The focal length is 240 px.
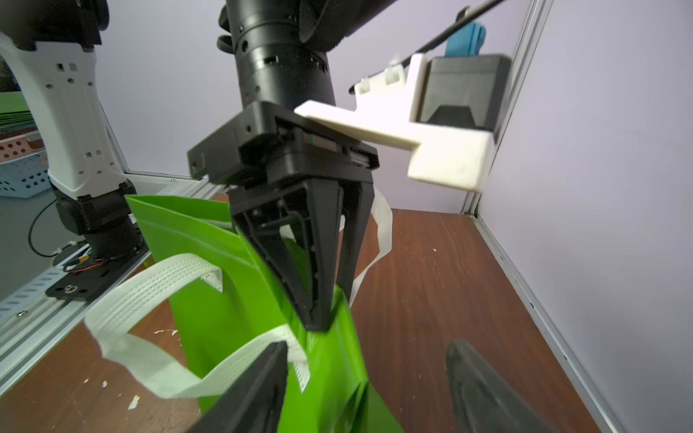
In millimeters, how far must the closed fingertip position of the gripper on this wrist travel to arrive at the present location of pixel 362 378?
16

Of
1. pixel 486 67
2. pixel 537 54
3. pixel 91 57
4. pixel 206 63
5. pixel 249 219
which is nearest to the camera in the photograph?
pixel 486 67

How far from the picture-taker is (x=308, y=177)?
11.3 centimetres

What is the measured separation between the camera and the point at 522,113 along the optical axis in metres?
0.530

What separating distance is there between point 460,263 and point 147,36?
2.909 ft

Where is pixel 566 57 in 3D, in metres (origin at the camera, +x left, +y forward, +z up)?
(-0.374, 0.428, 0.265)

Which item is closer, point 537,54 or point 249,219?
point 249,219

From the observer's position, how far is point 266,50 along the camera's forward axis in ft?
0.434

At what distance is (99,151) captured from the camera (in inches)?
14.38

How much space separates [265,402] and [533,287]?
535mm

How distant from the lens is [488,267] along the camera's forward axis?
53.6 cm

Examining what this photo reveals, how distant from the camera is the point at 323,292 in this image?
0.127 metres

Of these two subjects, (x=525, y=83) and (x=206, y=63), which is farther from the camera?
(x=206, y=63)

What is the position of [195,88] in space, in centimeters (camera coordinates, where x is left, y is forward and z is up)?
(41.1, 62.6, 31.0)

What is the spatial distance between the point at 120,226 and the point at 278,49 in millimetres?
516

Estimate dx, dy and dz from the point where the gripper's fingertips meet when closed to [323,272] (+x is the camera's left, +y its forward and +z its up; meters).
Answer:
(0.016, 0.028, 0.024)

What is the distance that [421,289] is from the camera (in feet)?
1.539

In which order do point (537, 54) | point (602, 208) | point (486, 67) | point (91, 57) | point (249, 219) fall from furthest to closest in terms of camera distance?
point (537, 54), point (602, 208), point (91, 57), point (249, 219), point (486, 67)

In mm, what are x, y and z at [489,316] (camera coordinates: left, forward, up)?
(-238, 429, -164)

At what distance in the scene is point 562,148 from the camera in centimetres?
42.3

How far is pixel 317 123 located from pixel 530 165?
1.758 ft

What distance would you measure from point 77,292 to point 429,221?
0.728m

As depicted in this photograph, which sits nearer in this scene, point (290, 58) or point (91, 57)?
point (290, 58)

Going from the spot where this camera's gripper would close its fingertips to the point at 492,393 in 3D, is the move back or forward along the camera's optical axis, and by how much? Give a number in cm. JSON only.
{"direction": "back", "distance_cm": 3.2}

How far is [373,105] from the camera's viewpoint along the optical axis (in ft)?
0.381

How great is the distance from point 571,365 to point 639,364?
3.25 inches

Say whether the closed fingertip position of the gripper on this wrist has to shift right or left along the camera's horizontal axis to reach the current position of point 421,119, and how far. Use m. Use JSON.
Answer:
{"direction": "right", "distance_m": 0.027}
